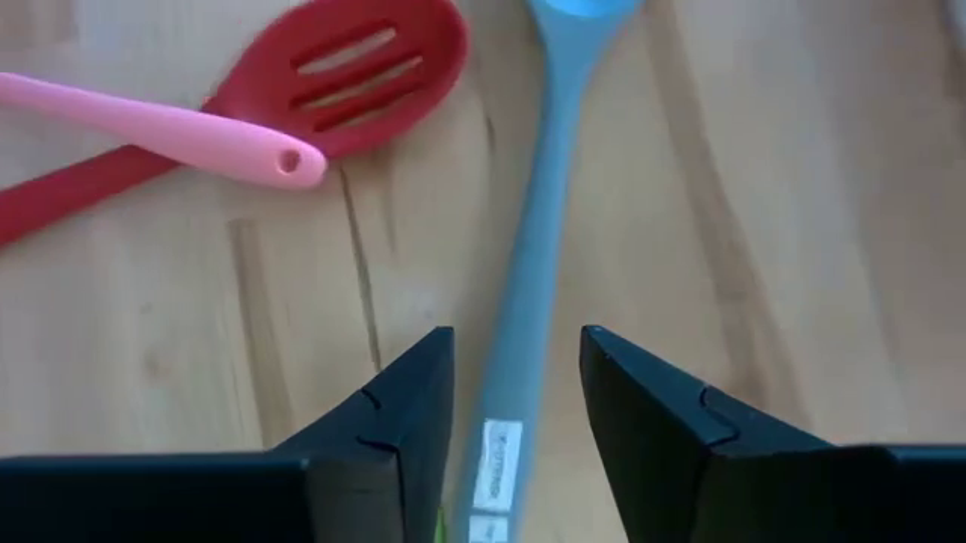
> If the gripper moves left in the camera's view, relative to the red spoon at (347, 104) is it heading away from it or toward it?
Toward it
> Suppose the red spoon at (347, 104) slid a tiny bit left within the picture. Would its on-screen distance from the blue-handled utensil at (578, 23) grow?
Yes
